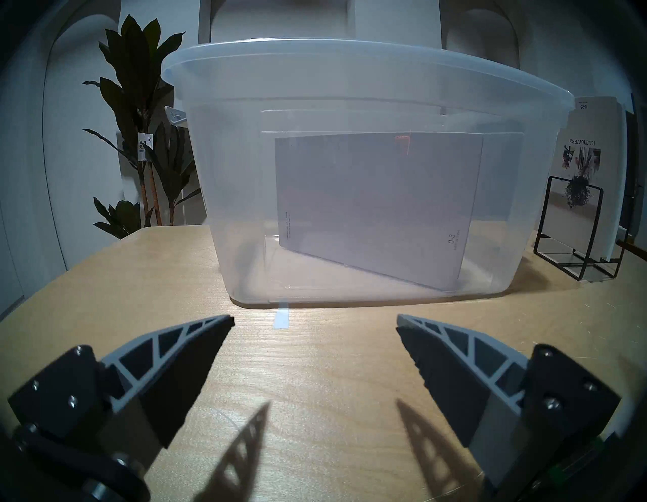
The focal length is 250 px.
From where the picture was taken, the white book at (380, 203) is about 21.1 cm away.
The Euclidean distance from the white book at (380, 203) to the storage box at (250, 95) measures 13.2 cm.
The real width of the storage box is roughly 22.5 cm.
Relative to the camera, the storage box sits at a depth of 16.6 cm.
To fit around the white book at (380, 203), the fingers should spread 12.5 cm.
